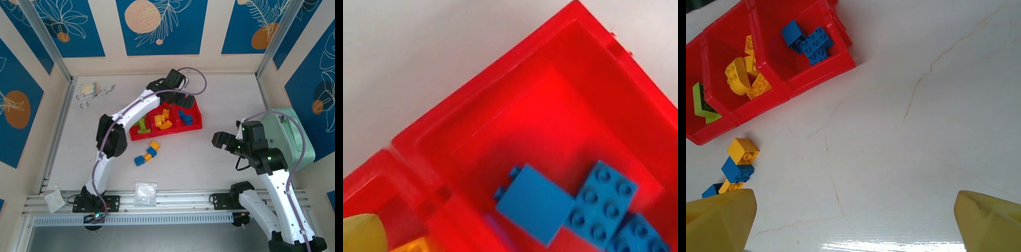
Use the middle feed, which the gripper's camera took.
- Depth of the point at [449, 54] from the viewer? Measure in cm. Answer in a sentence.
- The camera's distance to the point at [449, 54] comes out to 25.6 centimetres.
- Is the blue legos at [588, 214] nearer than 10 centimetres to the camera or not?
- no
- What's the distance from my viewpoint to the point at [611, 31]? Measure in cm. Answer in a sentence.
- Measured from the camera, the point at [611, 31] is 26.0 centimetres away.
